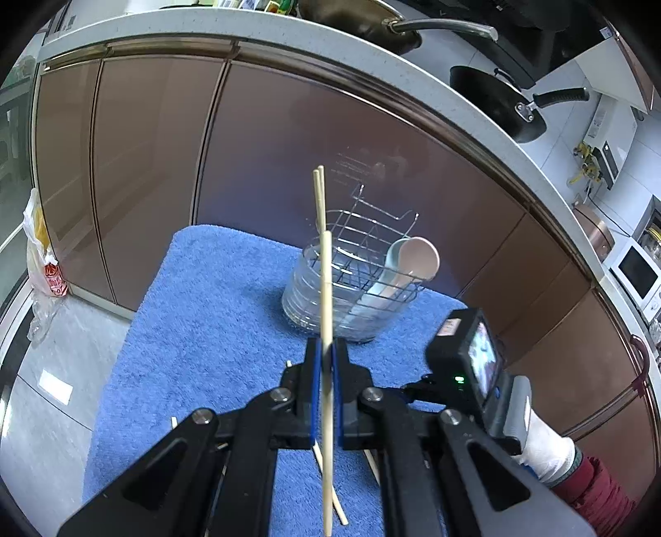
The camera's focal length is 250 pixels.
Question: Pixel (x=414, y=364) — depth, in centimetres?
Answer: 34.4 cm.

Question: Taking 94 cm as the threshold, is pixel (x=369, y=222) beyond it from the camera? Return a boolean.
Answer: False

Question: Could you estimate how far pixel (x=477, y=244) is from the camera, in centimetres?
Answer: 43.2 cm.

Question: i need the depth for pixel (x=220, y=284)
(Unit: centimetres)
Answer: 31.3 cm.

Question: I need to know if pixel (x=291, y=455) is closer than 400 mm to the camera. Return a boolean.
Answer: True

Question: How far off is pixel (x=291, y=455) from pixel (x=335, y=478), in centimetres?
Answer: 5.1 cm.

